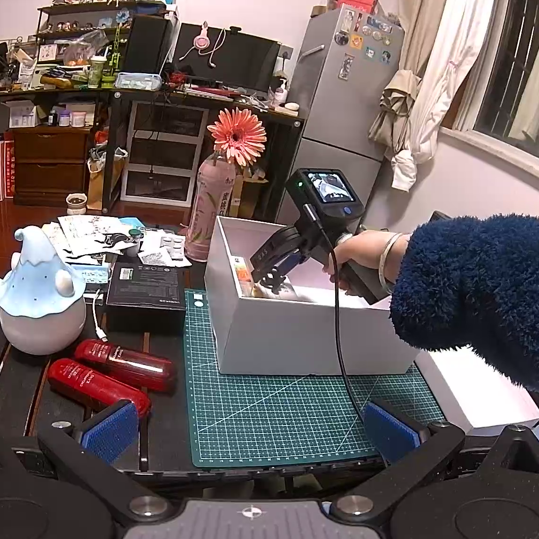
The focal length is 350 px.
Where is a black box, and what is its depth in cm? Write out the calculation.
Position in the image: (144, 296)
Endpoints: (106, 295), (185, 300)
Size in the image = sqrt((185 - 106)^2 + (300 - 295)^2) = 79 px
True size: about 10.1 cm
Depth = focal length * true size / size in the image = 350 * 10.1 / 79 = 44.7 cm
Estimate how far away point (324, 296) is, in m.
0.614
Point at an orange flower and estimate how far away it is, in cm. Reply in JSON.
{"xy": [239, 134], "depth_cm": 49.3}
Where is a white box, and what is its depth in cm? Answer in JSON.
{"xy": [262, 336], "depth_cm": 38.7}
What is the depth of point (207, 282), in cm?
53.0
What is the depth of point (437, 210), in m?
1.452
